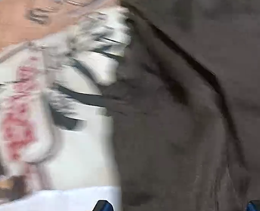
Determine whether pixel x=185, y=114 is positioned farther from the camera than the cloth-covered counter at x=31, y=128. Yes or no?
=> No
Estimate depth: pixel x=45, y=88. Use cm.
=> Around 24.0 cm
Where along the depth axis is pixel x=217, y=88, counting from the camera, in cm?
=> Around 18.1 cm
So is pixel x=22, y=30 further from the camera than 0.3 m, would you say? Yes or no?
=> Yes
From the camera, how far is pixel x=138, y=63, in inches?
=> Around 8.9 in
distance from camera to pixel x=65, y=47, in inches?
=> Around 13.9 in
